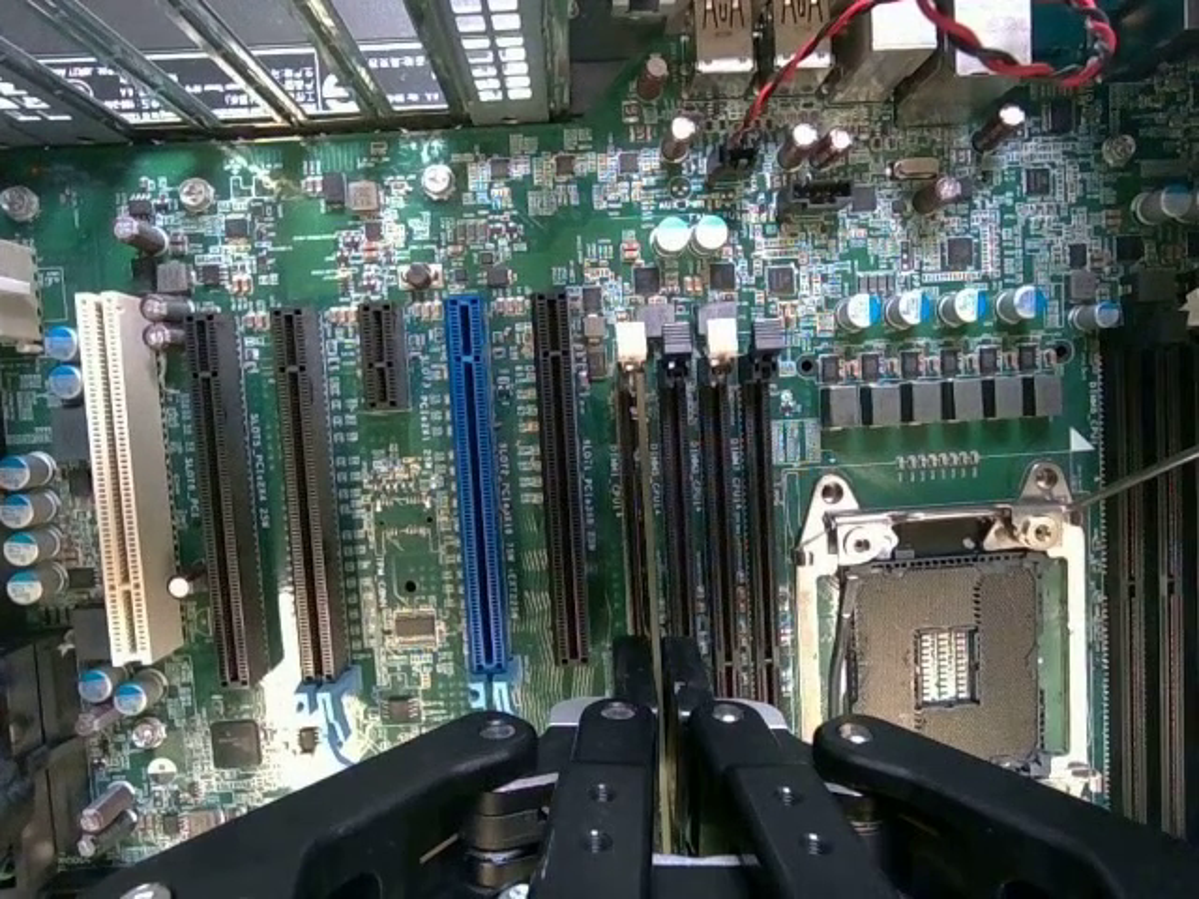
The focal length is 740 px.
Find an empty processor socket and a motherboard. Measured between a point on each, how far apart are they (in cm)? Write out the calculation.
Empty processor socket: pixel (947, 647), depth ≈ 18.9 cm
Motherboard: pixel (414, 564), depth ≈ 18.5 cm
Difference across the image ≈ 13.8 cm
Depth difference = 18.9 − 18.5 = 0.4 cm
Distance = √(difference across the image² + depth difference²) = √(13.8² + 0.4²) = 13.8 cm
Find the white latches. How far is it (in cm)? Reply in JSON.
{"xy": [632, 338], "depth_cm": 16.6}
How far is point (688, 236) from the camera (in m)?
0.17
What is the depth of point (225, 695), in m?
0.19
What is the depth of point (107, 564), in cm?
16.7
